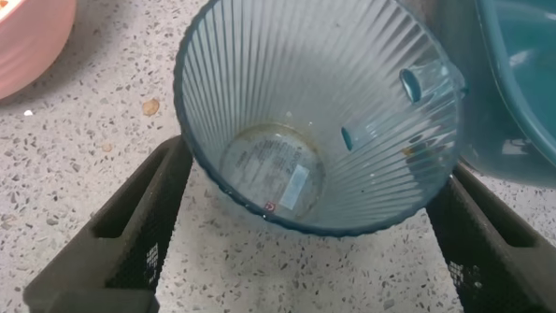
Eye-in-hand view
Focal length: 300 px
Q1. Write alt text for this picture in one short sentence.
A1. A see-through bluish cup with a handle sits between two black gripper fingers, near a teal container and a pink one.

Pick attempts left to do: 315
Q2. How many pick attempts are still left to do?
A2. There are 315 pick attempts left to do.

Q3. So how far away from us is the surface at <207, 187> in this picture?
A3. 176 mm.

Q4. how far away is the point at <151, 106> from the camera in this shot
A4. 185 mm.

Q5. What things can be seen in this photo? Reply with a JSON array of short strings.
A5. ["clear bluish ribbed cup with a handle", "teal container", "pink container", "speckled surface", "black gripper fingers"]

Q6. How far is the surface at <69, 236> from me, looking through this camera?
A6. 156 mm.

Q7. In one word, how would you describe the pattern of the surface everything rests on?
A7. Speckled

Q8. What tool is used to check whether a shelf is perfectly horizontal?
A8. A spirit level

